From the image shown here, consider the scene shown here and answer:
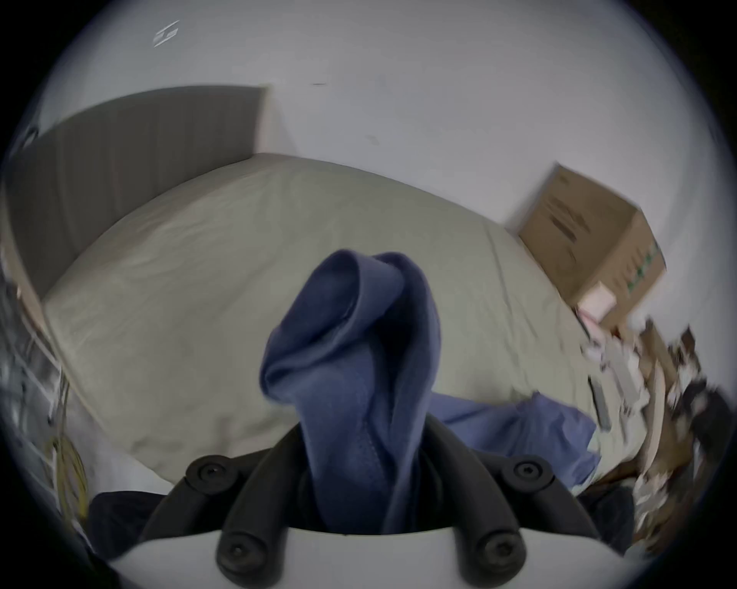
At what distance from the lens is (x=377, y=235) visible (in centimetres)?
49.9

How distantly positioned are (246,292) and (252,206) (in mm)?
299

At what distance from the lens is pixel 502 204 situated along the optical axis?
3.159 ft

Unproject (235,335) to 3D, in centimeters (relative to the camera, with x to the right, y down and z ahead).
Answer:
(-16.4, 4.9, 23.5)

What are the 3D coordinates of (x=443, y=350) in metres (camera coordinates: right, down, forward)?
(0.111, 0.082, 0.305)

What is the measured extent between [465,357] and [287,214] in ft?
1.55

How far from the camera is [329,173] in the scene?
78.8 cm

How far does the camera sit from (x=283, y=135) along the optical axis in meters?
0.86

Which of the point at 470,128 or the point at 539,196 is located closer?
the point at 470,128

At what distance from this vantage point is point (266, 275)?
1.042 ft

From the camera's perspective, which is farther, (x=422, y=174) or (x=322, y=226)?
(x=422, y=174)

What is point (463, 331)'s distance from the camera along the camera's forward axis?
34.6 cm

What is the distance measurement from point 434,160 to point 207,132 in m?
0.98

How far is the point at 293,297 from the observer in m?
0.30

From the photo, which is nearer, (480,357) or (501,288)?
(480,357)

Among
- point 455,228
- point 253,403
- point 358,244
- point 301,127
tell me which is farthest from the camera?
point 301,127

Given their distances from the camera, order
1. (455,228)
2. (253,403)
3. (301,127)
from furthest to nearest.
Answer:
(301,127) → (455,228) → (253,403)

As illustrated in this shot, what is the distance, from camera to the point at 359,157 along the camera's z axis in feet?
3.03

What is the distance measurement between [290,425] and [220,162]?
0.98 m

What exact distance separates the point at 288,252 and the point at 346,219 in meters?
0.20

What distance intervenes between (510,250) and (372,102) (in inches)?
34.97

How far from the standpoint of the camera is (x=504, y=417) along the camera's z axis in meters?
0.23

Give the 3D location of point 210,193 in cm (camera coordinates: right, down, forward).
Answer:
(-45.2, -29.1, 47.3)
